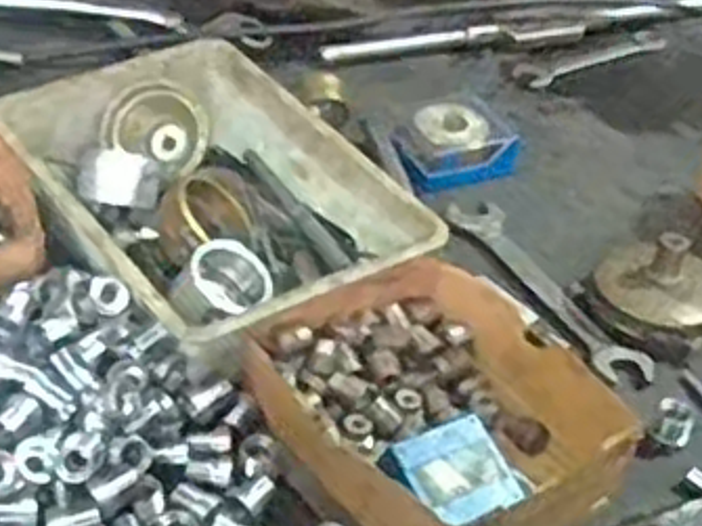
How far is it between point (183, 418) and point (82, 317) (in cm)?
7.8

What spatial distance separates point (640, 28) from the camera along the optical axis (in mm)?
997

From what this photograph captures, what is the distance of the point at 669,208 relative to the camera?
811 millimetres

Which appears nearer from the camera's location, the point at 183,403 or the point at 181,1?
the point at 183,403

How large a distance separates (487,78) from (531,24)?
3.62 inches

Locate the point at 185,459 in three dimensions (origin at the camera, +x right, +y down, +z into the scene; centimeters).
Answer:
(-8.2, 9.7, 57.6)

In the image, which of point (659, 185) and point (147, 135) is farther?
point (659, 185)

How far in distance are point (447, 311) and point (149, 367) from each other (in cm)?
17.0

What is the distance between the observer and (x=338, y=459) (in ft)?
1.846

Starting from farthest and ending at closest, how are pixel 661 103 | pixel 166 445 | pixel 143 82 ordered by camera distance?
pixel 661 103
pixel 143 82
pixel 166 445

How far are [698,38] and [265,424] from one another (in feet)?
1.866

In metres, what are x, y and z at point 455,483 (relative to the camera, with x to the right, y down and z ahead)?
(0.049, 0.104, 0.562)

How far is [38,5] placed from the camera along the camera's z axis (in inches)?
36.31

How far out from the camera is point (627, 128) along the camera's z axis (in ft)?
2.966

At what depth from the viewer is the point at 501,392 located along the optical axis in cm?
64.5

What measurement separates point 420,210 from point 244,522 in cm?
21.0

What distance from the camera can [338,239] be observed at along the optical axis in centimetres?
70.5

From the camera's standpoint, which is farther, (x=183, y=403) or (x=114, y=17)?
(x=114, y=17)

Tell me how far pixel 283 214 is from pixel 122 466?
0.716 feet

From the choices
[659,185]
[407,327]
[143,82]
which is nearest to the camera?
[407,327]

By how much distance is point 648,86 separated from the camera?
0.949 m

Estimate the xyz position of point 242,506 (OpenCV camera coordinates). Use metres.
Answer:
(-0.052, 0.115, 0.555)

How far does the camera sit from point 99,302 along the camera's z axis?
62.8cm
